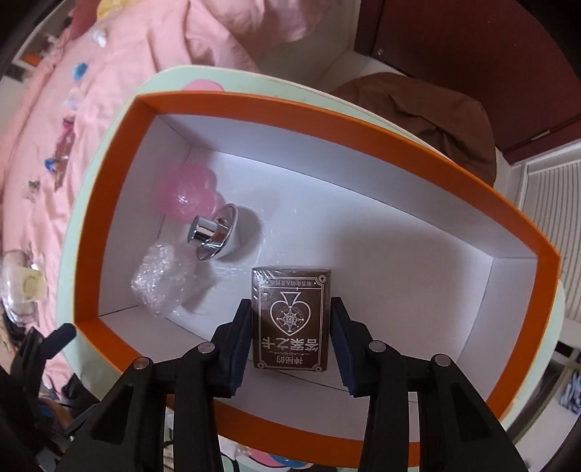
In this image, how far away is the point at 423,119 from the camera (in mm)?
380

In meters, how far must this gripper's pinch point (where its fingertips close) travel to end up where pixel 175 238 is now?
0.087

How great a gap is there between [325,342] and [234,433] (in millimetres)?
64

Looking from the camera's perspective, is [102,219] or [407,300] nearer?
[102,219]

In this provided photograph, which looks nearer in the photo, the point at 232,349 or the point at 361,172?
the point at 232,349

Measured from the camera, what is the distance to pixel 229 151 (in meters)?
0.127

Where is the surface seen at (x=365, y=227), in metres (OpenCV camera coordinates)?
(0.044, -0.012, 0.125)

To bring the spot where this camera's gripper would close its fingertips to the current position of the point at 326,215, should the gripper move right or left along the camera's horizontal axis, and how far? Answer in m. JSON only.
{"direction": "right", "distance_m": 0.020}

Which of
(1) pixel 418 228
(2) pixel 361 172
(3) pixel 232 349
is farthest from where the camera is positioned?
(1) pixel 418 228

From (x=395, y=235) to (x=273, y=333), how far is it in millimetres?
88

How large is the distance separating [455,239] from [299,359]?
4.80 inches

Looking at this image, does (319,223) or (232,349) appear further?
(319,223)

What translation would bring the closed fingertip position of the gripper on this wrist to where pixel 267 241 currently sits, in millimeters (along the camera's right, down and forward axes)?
(-15, -40, 1)

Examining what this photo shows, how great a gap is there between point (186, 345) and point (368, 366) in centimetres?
10.6

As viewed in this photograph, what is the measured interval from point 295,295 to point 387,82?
59.2 cm

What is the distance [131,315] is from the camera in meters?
0.116

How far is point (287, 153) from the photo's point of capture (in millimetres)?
108

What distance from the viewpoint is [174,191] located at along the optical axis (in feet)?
0.406

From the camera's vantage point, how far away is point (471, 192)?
70mm

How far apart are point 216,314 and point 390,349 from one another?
0.344 ft

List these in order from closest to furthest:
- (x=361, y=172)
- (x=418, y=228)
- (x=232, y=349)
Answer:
(x=232, y=349) → (x=361, y=172) → (x=418, y=228)

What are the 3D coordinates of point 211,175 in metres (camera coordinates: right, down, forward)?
(-0.051, -0.046, 0.133)

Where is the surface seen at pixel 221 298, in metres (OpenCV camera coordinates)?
(-0.043, 0.032, 0.133)

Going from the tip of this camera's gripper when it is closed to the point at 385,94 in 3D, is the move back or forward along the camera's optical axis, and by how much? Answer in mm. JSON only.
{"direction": "forward", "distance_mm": 272}

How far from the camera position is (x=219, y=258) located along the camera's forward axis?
133mm

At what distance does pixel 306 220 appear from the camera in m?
0.129

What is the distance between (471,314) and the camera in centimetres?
11.9
